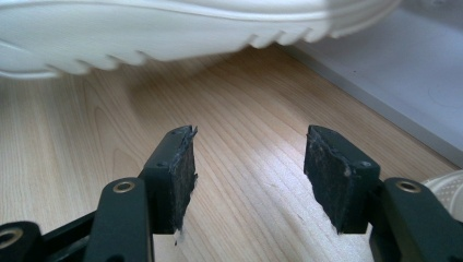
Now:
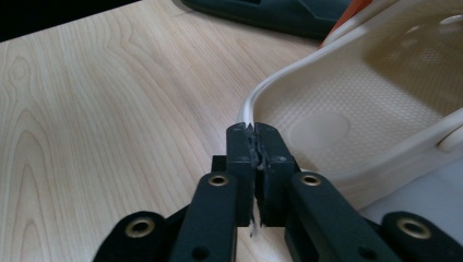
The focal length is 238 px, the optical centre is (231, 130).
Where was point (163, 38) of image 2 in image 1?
out of view
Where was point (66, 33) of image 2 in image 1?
out of view
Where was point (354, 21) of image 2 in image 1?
out of view
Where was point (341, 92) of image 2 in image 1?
out of view
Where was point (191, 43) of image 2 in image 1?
out of view
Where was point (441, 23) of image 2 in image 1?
out of view
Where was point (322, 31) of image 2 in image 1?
out of view
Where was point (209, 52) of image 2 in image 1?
out of view
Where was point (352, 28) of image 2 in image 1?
out of view
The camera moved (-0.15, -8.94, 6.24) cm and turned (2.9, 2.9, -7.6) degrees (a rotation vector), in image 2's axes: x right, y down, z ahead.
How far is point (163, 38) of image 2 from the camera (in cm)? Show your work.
Match in image 1: out of view, so can't triangulate
Estimated depth ≈ 27.9 cm
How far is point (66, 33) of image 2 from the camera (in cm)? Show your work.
Match in image 1: out of view, so can't triangulate
Estimated depth ≈ 29.6 cm
